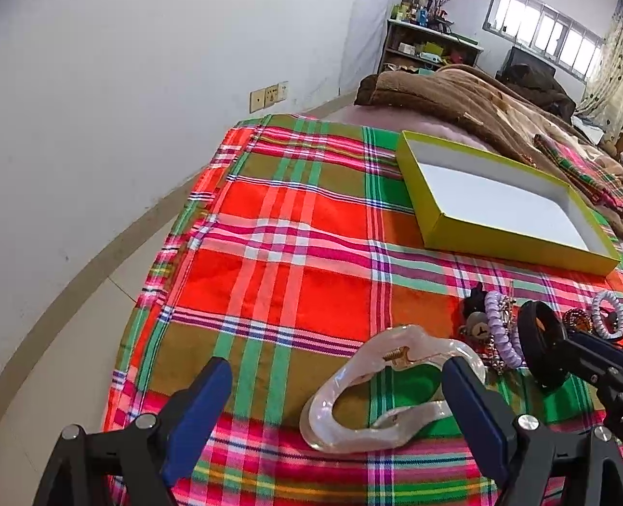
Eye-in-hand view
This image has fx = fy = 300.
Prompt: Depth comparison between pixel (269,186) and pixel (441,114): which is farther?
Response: pixel (441,114)

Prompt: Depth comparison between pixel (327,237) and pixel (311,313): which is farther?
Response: pixel (327,237)

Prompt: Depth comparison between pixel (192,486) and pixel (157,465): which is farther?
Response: pixel (192,486)

